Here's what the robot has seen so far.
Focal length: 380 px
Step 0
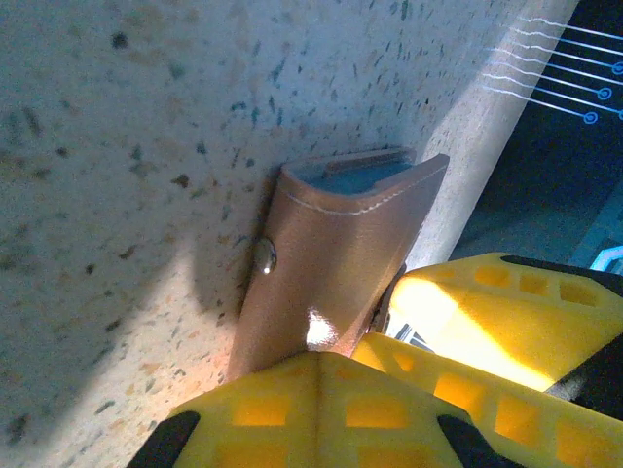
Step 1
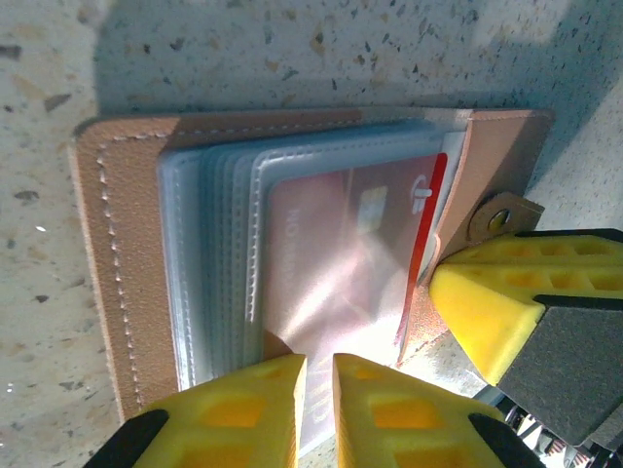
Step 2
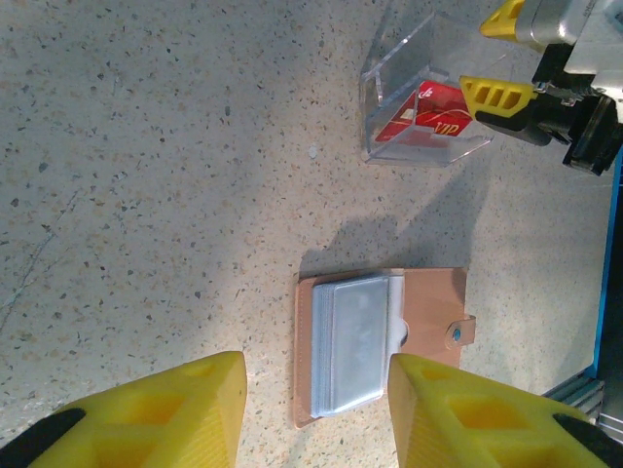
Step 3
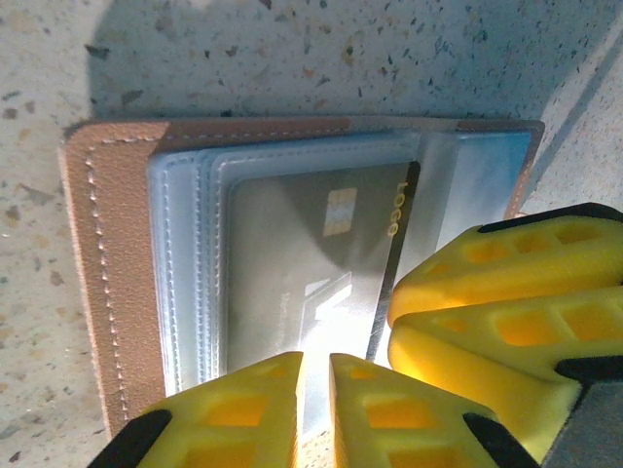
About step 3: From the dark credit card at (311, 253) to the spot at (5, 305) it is 5.7 cm.
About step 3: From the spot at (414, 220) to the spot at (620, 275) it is 5.2 cm.
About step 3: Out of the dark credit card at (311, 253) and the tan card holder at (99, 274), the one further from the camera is the dark credit card.
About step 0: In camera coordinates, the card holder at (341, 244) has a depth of 6.9 cm.
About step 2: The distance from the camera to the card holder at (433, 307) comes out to 31.4 cm.
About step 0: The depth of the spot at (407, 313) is 12.7 cm.
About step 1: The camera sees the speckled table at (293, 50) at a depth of 7.3 cm.
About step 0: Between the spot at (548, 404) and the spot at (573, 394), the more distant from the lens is the spot at (573, 394).
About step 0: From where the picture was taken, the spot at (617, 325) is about 9.9 cm away.
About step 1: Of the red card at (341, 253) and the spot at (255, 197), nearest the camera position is the spot at (255, 197).
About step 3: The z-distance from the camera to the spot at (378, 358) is 12.8 cm.
